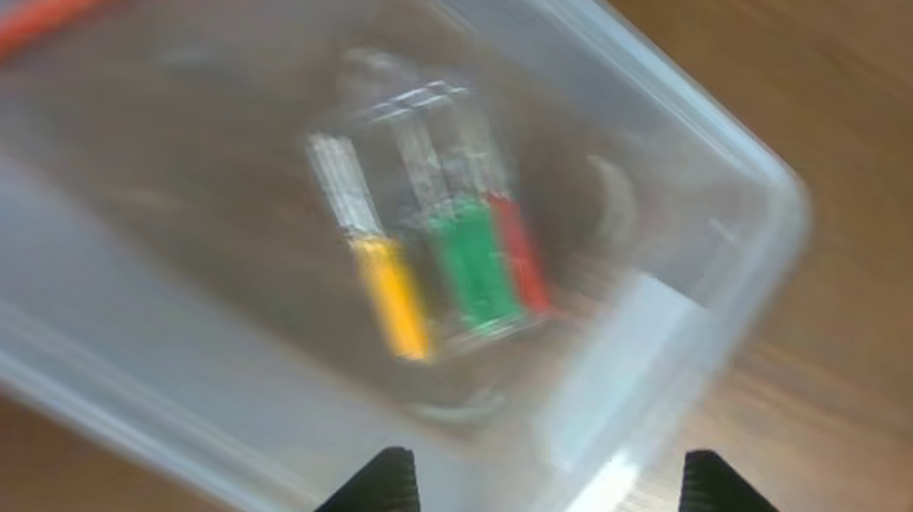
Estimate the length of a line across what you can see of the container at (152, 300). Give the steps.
Physical span ≈ 32.4 cm
Opposite edges: (65, 29), (668, 431)
Span in the image = √((668 - 65)² + (431 - 29)²) = 725 px
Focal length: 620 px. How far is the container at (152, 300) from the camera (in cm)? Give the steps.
Depth = focal length · physical span / span in the image = 620 · 32.4 / 725 = 27.7 cm
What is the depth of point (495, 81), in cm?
28.2
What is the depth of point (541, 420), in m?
0.305
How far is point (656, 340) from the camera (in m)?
0.309
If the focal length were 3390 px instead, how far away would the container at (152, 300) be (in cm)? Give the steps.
Depth = focal length · physical span / span in the image = 3390 · 32.4 / 725 = 151.5 cm
